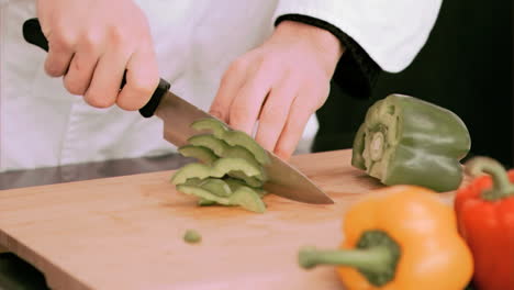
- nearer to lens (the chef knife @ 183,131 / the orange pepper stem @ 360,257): the orange pepper stem
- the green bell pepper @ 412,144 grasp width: 7.0 cm
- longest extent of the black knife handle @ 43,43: 12.7 cm
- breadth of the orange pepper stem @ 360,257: 2.5 cm
